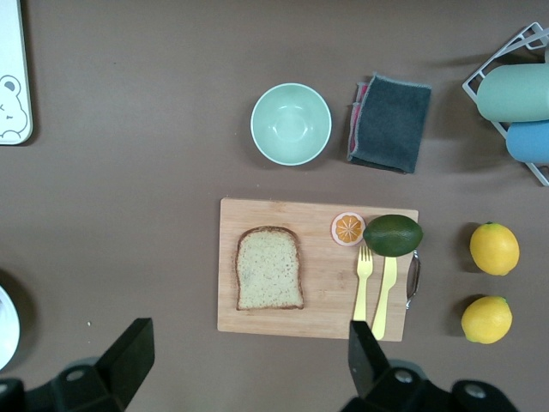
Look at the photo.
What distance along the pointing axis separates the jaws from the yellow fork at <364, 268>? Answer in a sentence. The remaining forward travel before the fingers are even with the yellow fork at <364, 268> is 0.383 meters.
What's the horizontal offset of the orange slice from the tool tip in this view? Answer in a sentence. The left/right displacement of the orange slice relative to the tool tip is 0.132 meters to the right.
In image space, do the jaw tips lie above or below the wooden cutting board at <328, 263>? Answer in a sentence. In the image, the jaw tips are below the wooden cutting board at <328, 263>.
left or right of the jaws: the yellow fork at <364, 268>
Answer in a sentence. From the hand's current position, the yellow fork at <364, 268> is to the right.
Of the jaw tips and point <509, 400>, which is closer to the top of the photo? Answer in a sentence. The jaw tips are closer to the top edge than point <509, 400>.
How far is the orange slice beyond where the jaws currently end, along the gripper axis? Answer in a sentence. The gripper's remaining advance to be level with the orange slice is 0.386 meters.
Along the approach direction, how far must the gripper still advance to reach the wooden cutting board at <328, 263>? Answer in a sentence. Moving straight along its axis, the tool tip reaches the level of the wooden cutting board after 0.394 meters.
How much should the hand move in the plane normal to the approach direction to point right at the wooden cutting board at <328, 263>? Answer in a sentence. Aligning the claw with the wooden cutting board at <328, 263> in the tool frame takes 0.104 meters to the right and 0.083 meters down.
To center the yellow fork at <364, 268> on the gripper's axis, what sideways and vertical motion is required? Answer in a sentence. The sideways and vertical offset from the gripper's axis to the yellow fork at <364, 268> is 0.163 meters to the right and 0.087 meters down.
